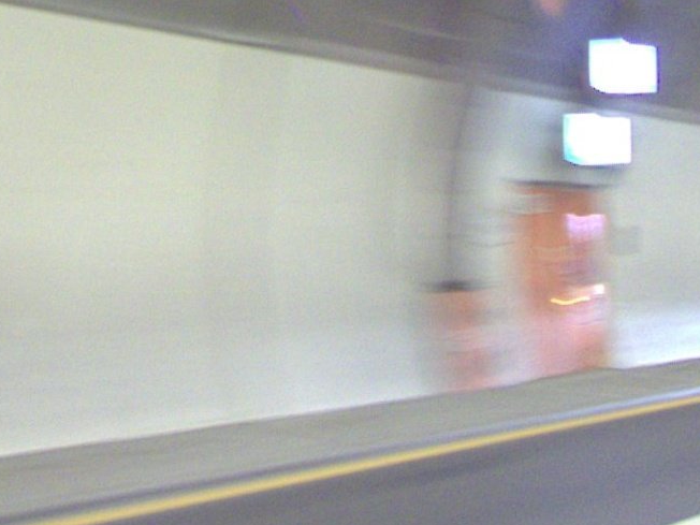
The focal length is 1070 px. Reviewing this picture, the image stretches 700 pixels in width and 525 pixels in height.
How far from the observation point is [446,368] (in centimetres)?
1072

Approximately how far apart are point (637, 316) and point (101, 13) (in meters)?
8.59

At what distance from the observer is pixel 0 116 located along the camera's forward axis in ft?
23.3

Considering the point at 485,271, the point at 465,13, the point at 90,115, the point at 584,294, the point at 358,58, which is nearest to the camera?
the point at 90,115

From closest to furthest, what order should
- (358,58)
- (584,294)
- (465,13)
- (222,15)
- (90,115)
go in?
(90,115), (222,15), (358,58), (465,13), (584,294)

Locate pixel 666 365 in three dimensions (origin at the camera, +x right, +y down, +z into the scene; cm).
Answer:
(368, 116, 1343)

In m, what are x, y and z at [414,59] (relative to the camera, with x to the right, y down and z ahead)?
(0.58, -1.84, 10.18)

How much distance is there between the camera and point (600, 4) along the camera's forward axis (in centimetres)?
1186

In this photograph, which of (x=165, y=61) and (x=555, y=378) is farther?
(x=555, y=378)

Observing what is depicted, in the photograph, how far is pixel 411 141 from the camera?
34.5 feet

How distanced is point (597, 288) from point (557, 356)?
1.13m

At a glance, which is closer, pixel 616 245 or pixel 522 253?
pixel 522 253

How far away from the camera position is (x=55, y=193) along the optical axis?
7.54 m

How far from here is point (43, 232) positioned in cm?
747

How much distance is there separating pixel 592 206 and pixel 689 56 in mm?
2273

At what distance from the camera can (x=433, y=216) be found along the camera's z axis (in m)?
10.8

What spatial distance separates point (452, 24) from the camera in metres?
10.3

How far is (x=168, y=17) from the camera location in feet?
26.0

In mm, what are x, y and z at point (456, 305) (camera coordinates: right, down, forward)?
(1036, 408, 11041)

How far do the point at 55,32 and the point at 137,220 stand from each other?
1.58 m

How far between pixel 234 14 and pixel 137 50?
93 cm

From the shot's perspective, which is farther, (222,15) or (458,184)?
(458,184)

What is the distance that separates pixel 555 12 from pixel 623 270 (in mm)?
3729
